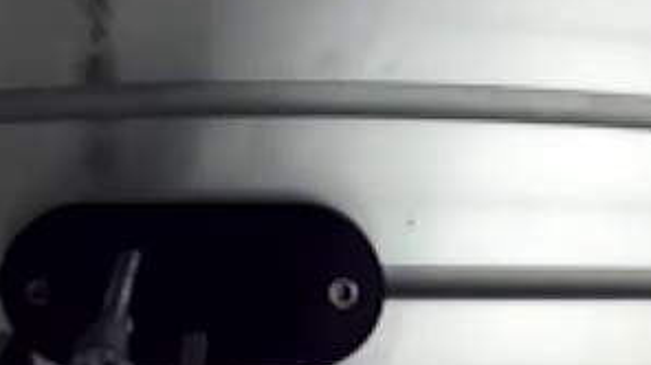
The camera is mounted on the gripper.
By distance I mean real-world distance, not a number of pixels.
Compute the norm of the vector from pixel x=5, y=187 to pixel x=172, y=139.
about 4.9 cm
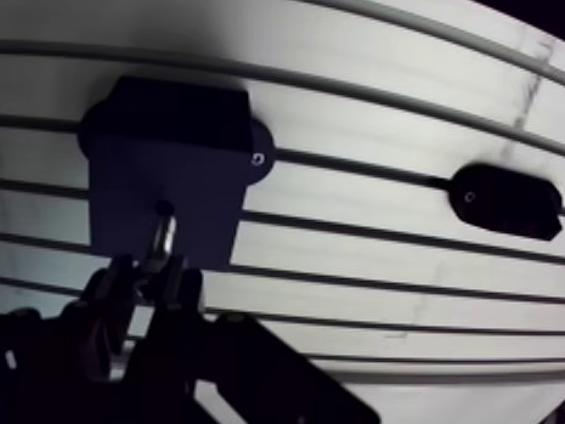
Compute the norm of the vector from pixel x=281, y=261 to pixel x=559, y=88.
about 23.8 cm
